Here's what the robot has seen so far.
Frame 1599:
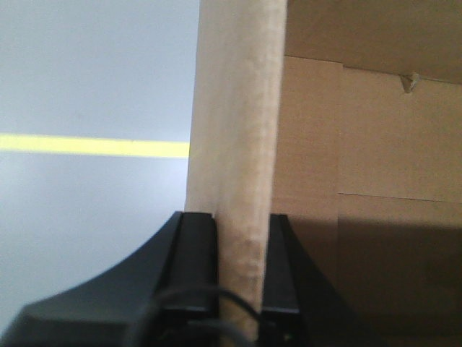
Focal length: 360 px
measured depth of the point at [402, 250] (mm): 352
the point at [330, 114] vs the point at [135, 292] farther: point at [330, 114]
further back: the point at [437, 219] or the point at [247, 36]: point at [437, 219]
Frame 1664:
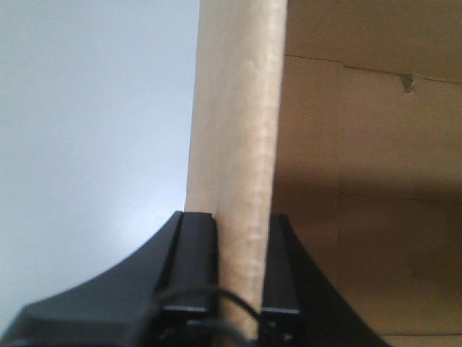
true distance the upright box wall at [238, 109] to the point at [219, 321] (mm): 50
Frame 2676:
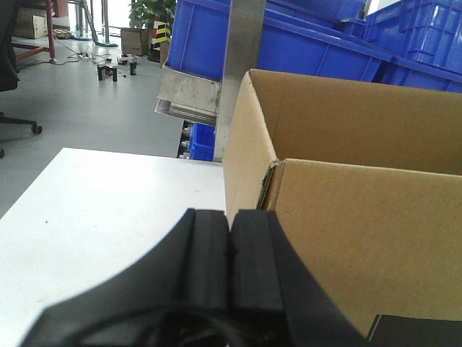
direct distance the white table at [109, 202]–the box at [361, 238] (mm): 454
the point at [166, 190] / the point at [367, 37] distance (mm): 769
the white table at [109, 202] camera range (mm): 611
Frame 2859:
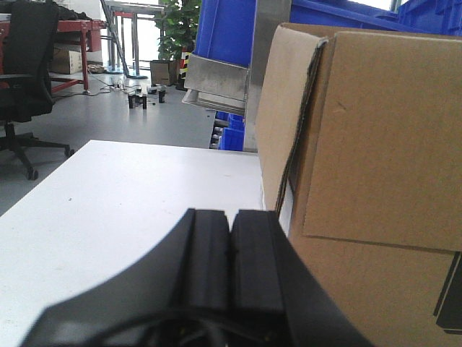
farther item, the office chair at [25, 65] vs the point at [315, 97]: office chair at [25, 65]
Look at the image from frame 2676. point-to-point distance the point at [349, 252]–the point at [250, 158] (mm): 116
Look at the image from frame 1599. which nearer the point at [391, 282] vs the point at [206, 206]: point at [206, 206]
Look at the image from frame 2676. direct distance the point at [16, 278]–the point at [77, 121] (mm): 2592
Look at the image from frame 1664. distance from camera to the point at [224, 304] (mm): 76
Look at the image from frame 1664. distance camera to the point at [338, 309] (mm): 74
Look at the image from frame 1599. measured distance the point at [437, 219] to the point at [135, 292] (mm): 373
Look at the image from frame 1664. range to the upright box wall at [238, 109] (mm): 92
